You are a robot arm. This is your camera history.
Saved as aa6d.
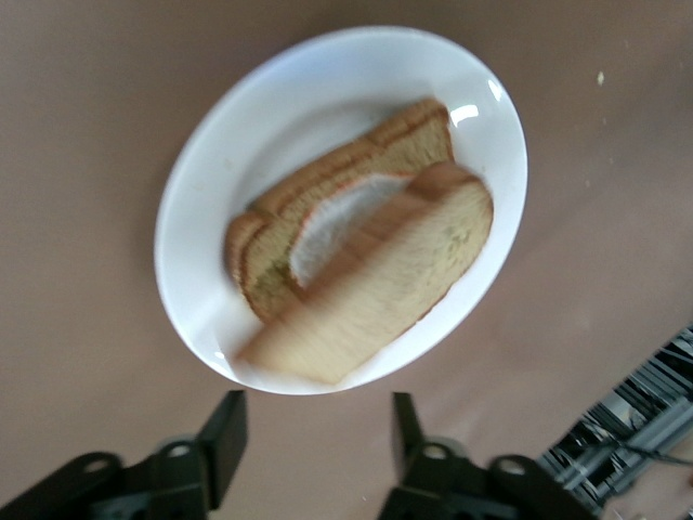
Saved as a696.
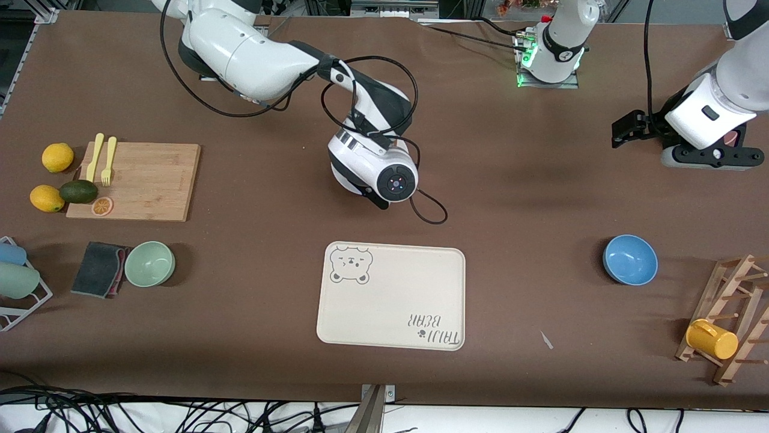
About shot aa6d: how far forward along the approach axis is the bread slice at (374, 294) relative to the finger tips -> About 4.0 centimetres.
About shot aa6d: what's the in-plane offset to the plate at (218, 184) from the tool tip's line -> About 5.2 centimetres left and 9.2 centimetres up.
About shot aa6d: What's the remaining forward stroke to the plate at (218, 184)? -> Something like 5.0 centimetres.
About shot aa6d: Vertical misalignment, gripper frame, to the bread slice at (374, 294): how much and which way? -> Offset is 4.0 centimetres up.
